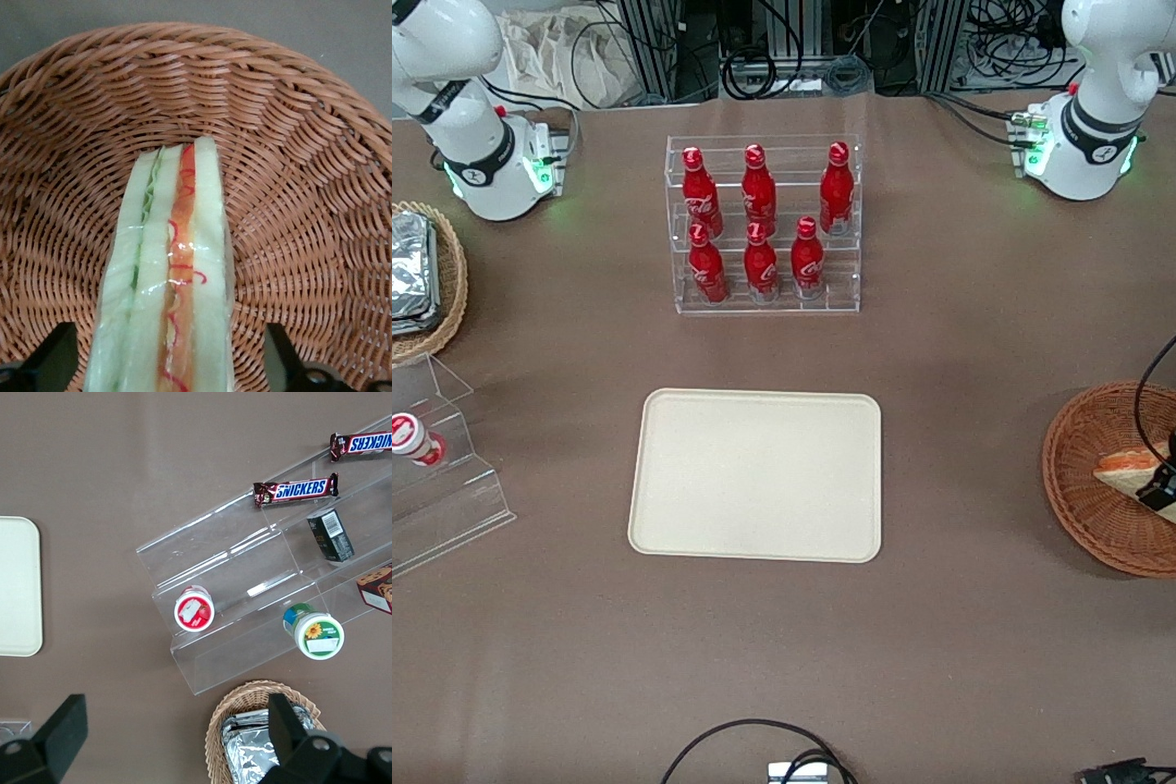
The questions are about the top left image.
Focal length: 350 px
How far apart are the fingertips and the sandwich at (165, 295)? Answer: 3.7 cm
